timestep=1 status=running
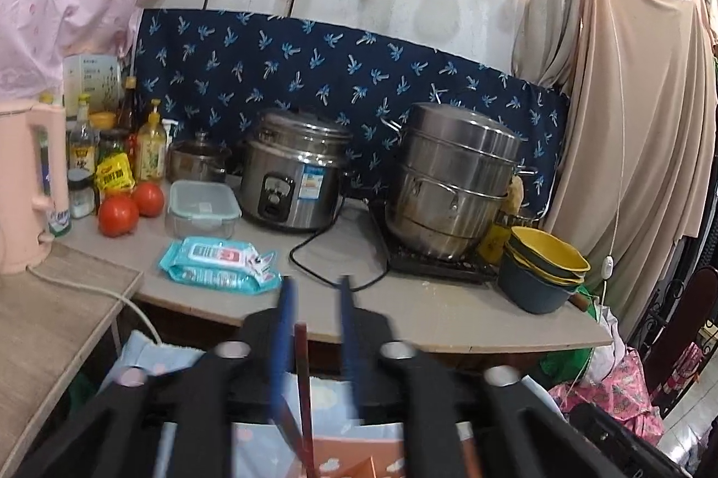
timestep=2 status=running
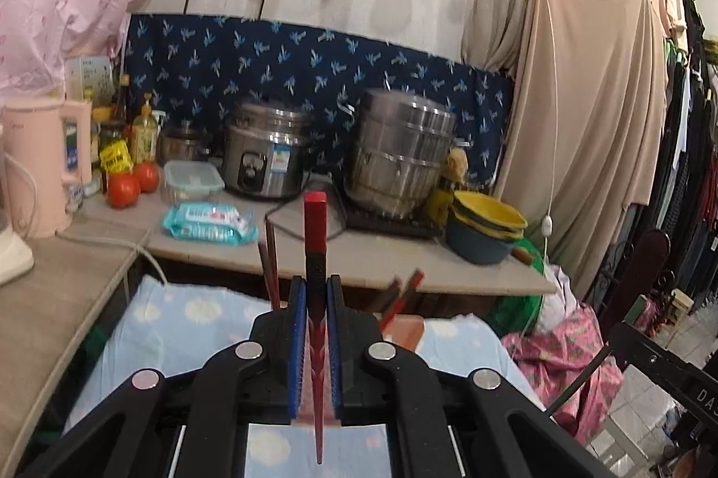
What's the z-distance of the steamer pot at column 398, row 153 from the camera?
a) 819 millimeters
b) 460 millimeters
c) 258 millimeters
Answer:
a
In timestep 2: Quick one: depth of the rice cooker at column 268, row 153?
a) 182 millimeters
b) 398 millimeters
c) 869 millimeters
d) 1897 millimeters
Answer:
c
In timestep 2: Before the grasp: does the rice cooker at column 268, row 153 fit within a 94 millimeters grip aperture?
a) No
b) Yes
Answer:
a
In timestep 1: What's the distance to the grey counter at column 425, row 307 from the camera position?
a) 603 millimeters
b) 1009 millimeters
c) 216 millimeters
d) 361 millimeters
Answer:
a
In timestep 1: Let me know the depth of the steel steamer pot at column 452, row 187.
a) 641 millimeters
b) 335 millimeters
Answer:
a
